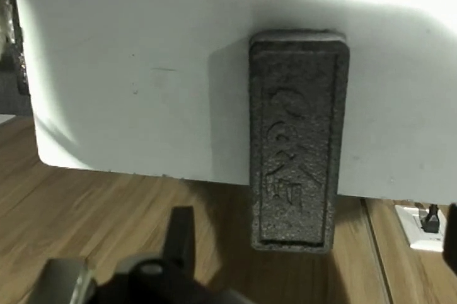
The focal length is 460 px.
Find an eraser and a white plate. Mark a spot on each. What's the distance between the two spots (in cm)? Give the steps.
Eraser: pixel (297, 149), depth ≈ 24.8 cm
White plate: pixel (426, 242), depth ≈ 77.0 cm
Offset across the image ≈ 30.9 cm
Depth offset = 77.0 − 24.8 = 52.2 cm
Straight-line distance = √(offset across the image² + depth offset²) = √(30.9² + 52.2²) = 60.7 cm
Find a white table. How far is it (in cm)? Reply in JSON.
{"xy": [120, 99], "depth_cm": 28.2}
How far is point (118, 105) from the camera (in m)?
0.283
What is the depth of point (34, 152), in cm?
107.7
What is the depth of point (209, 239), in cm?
75.0
